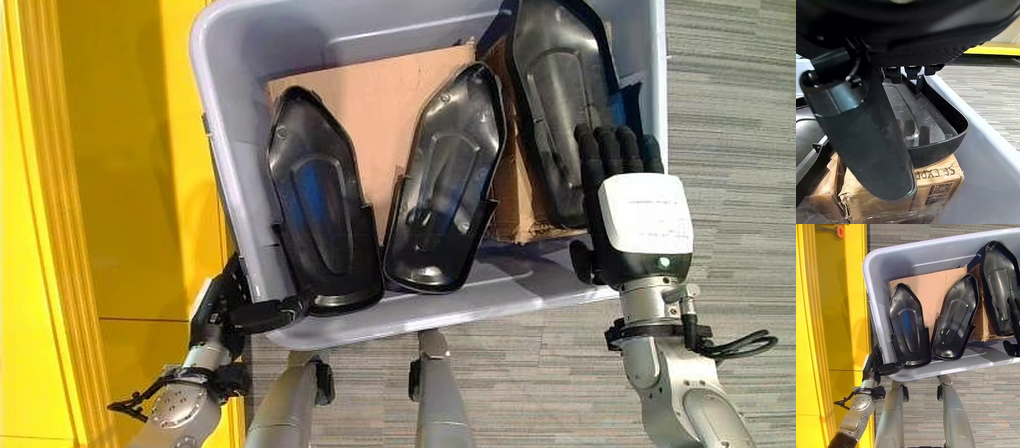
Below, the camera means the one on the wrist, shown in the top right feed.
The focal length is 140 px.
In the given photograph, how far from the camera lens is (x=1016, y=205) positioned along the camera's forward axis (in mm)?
132

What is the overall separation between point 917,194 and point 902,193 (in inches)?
3.66

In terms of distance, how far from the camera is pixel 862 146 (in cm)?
6.7

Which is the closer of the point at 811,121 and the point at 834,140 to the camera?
the point at 834,140

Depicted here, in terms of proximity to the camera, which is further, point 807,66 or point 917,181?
point 807,66

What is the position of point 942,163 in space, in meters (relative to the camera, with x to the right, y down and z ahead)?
(0.044, 0.067, 0.183)

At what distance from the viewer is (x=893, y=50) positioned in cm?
6.2

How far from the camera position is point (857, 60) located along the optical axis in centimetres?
6.0

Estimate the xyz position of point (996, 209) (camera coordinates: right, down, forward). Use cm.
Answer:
(9.2, 10.1, 14.9)

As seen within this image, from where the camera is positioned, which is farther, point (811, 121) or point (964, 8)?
point (811, 121)

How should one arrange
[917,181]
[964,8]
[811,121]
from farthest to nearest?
[811,121]
[917,181]
[964,8]

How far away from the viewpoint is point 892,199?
0.095 m

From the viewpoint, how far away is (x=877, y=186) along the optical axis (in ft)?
0.276

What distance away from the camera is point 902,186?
0.092 m

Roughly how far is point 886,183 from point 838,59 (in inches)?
2.86

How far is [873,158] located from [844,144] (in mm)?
17

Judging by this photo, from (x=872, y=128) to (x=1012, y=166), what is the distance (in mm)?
143

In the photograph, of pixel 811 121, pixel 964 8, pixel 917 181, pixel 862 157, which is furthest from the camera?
pixel 811 121

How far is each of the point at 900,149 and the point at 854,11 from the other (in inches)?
2.69

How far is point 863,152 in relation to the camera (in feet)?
0.224

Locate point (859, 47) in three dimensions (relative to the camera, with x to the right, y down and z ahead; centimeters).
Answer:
(-2.1, -2.7, 5.9)

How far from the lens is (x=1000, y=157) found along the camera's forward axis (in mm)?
150

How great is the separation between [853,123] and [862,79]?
0.76 inches
